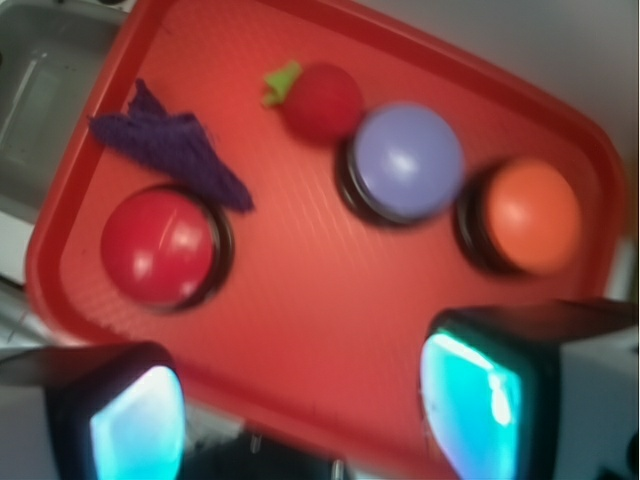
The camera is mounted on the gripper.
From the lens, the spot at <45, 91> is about 0.29 metres away.
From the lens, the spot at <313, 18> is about 0.24 metres away.
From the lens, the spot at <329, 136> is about 0.21 metres away.
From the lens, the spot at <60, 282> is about 0.22 metres away.
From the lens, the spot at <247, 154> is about 0.23 metres away.
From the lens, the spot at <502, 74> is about 0.23 metres away.
